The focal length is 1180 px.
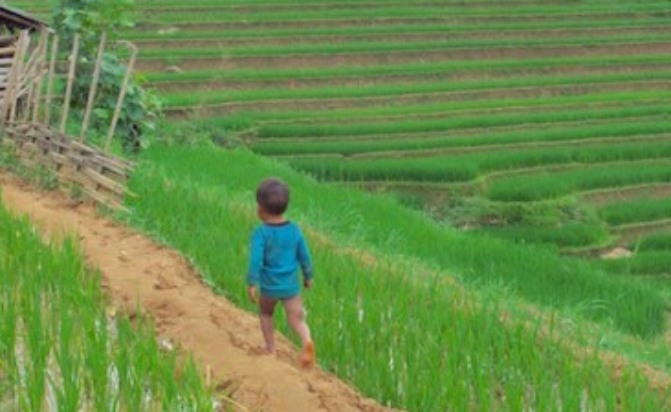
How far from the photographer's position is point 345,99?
21.8 meters

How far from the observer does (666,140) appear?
65.0ft

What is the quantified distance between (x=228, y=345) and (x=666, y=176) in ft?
43.9

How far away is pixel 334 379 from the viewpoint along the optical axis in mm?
5496

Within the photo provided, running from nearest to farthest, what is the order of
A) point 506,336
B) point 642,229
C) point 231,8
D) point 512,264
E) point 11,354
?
point 11,354, point 506,336, point 512,264, point 642,229, point 231,8

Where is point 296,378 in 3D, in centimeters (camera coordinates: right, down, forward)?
(-17, 76, 521)

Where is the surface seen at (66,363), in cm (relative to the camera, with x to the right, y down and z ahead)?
(-104, 61, 452)

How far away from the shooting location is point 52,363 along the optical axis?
499 cm

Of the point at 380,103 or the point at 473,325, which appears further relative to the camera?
the point at 380,103

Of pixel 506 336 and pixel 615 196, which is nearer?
pixel 506 336

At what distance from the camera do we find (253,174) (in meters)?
14.5

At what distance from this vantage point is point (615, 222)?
16.0m

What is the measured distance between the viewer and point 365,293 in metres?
6.83

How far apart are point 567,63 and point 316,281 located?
19.6 meters

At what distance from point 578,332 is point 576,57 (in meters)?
20.4

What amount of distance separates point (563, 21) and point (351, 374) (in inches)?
1004

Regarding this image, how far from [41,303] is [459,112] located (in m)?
16.1

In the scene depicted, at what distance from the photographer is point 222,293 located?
724 centimetres

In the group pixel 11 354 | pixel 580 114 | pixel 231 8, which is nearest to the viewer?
pixel 11 354

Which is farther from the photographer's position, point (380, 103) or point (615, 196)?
point (380, 103)

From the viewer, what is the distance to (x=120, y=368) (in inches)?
183

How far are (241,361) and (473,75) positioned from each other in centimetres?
1957

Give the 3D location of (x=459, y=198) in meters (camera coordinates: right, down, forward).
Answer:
(1.70, -0.10, 16.31)
